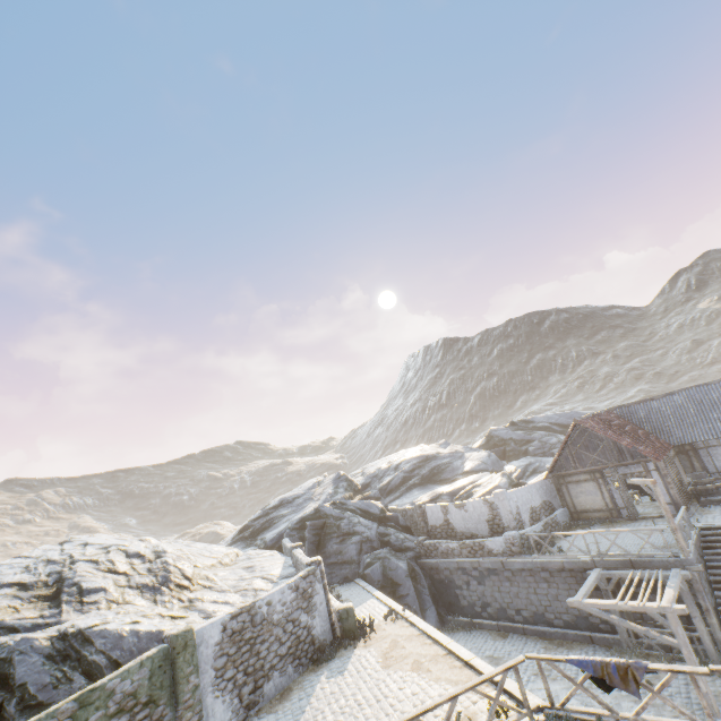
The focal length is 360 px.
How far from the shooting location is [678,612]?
1165cm

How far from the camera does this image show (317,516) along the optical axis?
26.1 m

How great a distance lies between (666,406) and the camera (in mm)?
24239

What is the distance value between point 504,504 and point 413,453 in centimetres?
1984

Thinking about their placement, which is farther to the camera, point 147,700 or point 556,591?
point 556,591

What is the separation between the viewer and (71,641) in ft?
37.1

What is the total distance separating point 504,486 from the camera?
25.9 m

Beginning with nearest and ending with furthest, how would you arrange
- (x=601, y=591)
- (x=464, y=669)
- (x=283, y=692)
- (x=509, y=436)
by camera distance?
(x=464, y=669) → (x=283, y=692) → (x=601, y=591) → (x=509, y=436)

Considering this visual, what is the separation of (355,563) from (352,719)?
1330 cm

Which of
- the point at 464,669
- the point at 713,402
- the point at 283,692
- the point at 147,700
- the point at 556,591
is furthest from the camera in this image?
the point at 713,402

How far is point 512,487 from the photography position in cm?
2682

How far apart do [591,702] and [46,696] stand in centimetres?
1728

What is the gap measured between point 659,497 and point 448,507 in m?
11.3

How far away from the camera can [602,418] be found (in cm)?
2384

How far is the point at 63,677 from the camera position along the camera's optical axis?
1040 centimetres

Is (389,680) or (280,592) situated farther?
(280,592)

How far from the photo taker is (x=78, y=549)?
19.8m

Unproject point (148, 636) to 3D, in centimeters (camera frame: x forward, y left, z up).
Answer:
(1182, 692, -908)

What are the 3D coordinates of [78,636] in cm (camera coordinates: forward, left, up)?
(1142, 891, -878)

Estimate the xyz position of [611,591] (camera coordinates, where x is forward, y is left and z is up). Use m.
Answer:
(15.86, -11.01, -10.17)

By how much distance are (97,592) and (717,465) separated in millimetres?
33309

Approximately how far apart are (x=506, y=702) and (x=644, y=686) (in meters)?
3.12

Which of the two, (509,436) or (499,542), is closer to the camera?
(499,542)
